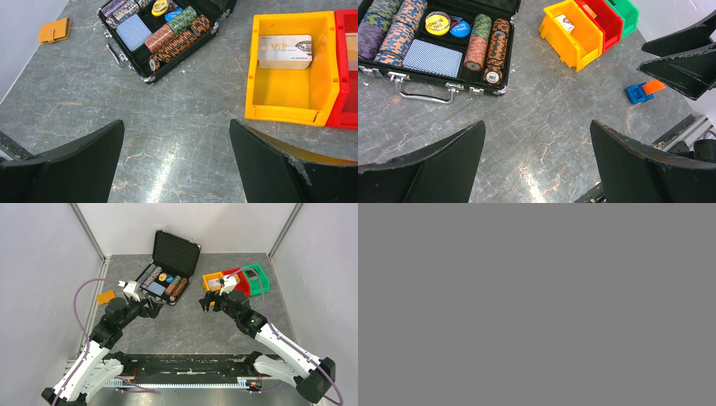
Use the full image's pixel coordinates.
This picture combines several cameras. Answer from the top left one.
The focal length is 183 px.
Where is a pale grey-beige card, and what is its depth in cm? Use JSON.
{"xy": [285, 50], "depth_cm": 33.2}
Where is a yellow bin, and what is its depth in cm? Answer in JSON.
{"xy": [291, 112], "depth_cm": 28.9}
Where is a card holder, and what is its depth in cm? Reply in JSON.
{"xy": [54, 30], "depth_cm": 57.1}
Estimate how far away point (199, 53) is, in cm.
42.0
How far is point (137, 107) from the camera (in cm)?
41.9
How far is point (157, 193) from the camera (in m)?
0.35
